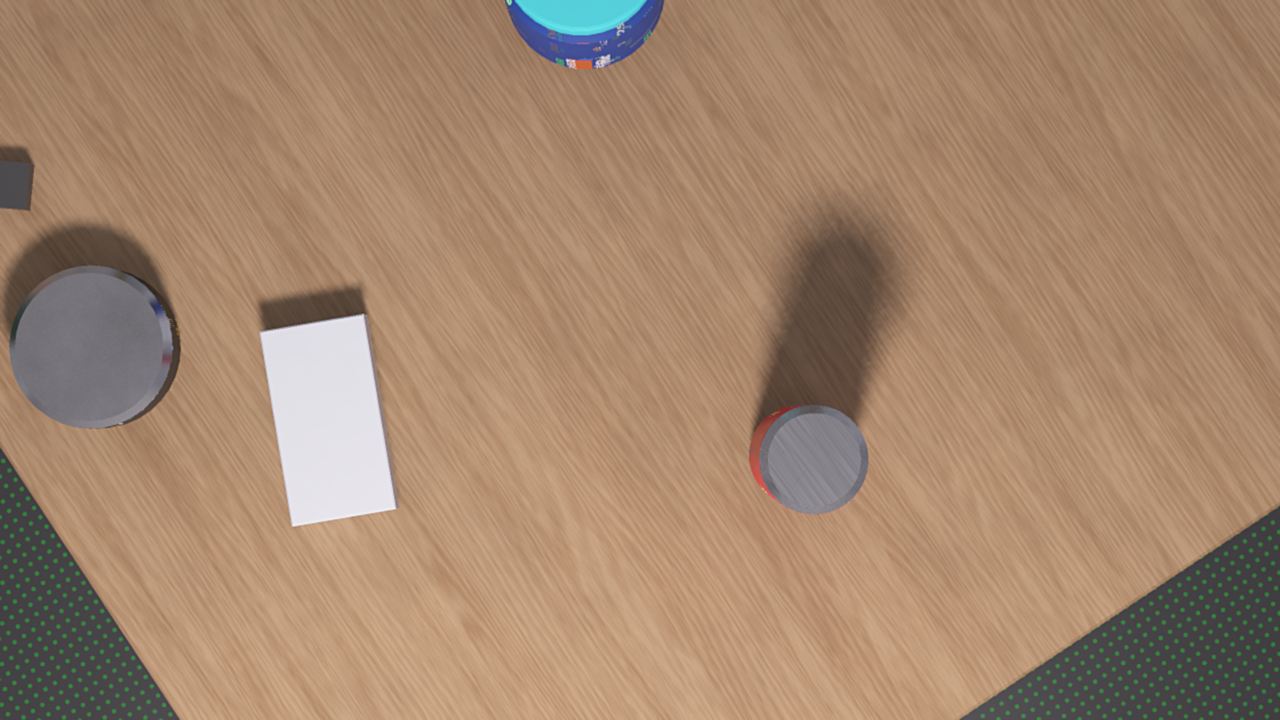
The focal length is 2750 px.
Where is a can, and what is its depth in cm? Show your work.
Position in the image: (809, 458)
Edges: (749, 460), (868, 460)
Size in the image = 868 - 749 = 119 px
Physical size ~ 6.1 cm
Depth = focal length * physical size / size in the image = 2750 * 6.1 / 119 = 141.0 cm
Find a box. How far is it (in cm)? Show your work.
Position in the image: (329, 419)
Edges: (313, 322), (345, 516)
Size in the image = sqrt((345 - 313)**2 + (516 - 322)**2) = 197 px
Physical size ~ 10.3 cm
Depth = focal length * physical size / size in the image = 2750 * 10.3 / 197 = 143.8 cm
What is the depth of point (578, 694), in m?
1.456
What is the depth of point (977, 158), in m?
1.462
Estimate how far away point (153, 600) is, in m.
1.457
